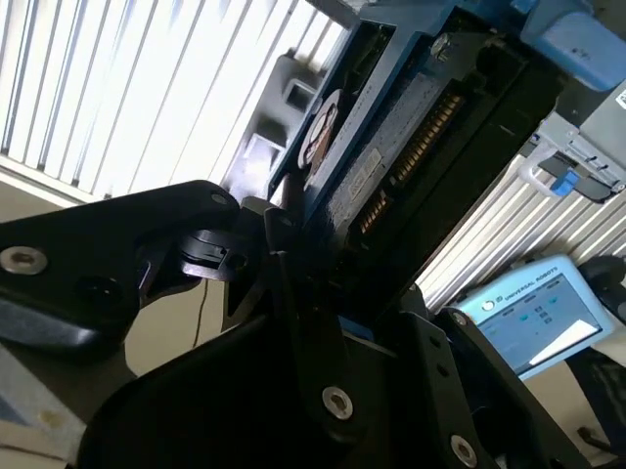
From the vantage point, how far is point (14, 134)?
0.45 metres

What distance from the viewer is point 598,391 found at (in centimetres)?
87.3

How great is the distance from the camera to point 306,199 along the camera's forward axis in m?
0.14

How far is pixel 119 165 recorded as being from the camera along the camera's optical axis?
47.1 centimetres

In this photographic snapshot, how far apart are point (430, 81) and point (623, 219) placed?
59.5 centimetres

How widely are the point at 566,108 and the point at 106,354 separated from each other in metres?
0.36

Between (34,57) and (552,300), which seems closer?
(34,57)

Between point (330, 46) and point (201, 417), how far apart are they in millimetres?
412

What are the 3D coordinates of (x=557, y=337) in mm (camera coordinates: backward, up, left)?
(-601, -165, -386)

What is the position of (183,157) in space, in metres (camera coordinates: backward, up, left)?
(-0.466, 0.090, 0.154)

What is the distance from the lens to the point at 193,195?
10.6 centimetres

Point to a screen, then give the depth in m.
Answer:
(533, 314), 0.573 m

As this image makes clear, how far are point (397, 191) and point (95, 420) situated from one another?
0.08m

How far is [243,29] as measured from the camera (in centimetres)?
39.5

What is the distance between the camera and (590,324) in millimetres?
598

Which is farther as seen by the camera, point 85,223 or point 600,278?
point 600,278

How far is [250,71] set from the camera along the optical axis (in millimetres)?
416

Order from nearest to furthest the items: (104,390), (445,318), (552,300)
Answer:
(104,390), (445,318), (552,300)
